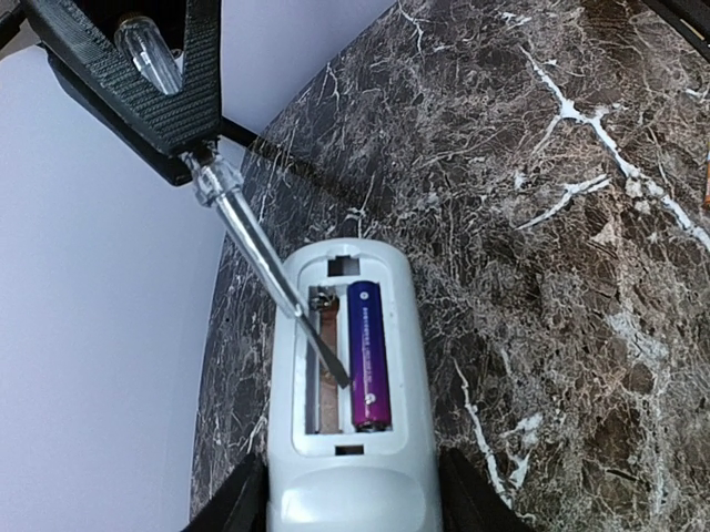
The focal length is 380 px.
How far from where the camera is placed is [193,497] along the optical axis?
0.465 m

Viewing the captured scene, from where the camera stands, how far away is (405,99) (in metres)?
0.392

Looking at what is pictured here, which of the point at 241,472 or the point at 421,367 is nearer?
the point at 241,472

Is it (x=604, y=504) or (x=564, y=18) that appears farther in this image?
(x=564, y=18)

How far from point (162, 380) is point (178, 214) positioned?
317 mm

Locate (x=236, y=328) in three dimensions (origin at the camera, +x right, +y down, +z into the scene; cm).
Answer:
(-15.3, 8.6, 51.6)

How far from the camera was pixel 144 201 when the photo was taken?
644 millimetres

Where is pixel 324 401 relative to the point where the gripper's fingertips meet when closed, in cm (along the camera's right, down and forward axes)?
(-0.8, -1.9, 0.2)

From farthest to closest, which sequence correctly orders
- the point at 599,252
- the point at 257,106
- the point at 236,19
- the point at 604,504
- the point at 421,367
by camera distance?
1. the point at 257,106
2. the point at 236,19
3. the point at 599,252
4. the point at 604,504
5. the point at 421,367

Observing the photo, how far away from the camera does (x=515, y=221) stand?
0.239 metres

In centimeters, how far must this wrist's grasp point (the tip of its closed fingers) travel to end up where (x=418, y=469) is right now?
2.0

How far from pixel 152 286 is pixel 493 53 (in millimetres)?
609

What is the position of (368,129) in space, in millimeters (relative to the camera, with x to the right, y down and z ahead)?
(27, -163, 429)

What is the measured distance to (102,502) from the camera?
0.407 meters

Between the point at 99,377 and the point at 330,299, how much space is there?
0.552m

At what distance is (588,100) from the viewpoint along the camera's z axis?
21.4 centimetres

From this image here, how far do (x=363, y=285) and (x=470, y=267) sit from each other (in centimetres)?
16.5

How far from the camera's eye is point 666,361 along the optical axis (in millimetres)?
138

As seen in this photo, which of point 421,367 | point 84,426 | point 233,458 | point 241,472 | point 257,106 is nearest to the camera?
point 241,472

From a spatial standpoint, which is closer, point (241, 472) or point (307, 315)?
point (241, 472)

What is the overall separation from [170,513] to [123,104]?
24.23 inches

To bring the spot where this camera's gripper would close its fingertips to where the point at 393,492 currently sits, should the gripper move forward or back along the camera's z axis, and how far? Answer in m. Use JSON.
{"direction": "back", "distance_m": 0.017}

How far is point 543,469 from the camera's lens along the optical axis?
0.168 meters

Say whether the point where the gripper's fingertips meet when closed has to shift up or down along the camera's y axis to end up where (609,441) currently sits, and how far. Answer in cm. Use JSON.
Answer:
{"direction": "down", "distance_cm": 3.4}

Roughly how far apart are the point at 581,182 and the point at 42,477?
0.699 metres

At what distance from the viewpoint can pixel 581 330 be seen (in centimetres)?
18.1

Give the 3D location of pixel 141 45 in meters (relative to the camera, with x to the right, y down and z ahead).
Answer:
(-0.060, -0.065, 0.087)
